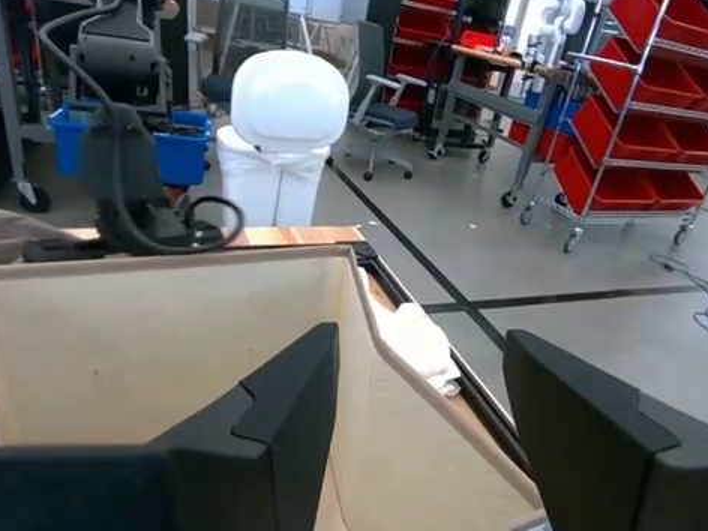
Left or right: which way must the jaws travel to line up with the box located at (122, 351)?

left

how much further forward from the jaw tips to the box located at (122, 351)
Measure in centimeters. Leave out the unit.

22

From the end effector's own viewpoint, up or down to point at the box located at (122, 351)?

down

